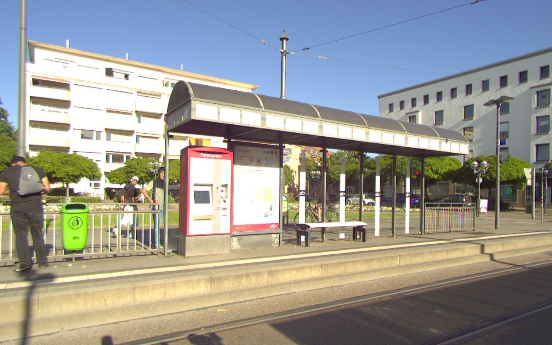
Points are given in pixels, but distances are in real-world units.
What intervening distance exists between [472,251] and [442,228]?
12.9 ft

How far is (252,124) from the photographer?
5.92 m

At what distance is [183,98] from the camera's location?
549 cm

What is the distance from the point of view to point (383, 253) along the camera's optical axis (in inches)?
263

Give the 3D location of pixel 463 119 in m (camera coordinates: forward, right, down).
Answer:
(50.50, 25.87, -6.95)

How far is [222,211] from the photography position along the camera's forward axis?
6490 millimetres

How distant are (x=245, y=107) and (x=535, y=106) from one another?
49.1 meters

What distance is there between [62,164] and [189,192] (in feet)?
92.0

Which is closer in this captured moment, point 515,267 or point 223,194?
point 223,194

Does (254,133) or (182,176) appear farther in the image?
(254,133)

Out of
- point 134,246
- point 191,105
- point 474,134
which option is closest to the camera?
point 191,105

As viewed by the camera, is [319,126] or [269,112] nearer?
[269,112]

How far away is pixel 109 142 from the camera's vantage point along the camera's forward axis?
150 feet

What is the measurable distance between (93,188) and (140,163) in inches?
413

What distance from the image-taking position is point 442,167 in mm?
41767

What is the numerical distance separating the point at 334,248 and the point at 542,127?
47015 mm

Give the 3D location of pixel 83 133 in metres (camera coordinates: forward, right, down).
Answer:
(48.83, -27.69, -5.38)

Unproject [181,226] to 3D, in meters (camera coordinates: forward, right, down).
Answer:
(6.13, -1.70, 0.92)

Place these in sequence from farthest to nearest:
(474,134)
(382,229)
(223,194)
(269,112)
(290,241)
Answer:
(474,134) > (382,229) > (290,241) > (223,194) > (269,112)

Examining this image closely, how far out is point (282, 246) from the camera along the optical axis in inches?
290

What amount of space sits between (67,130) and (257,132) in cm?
4422

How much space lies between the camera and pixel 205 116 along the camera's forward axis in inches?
217

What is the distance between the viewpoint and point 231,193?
22.8 feet
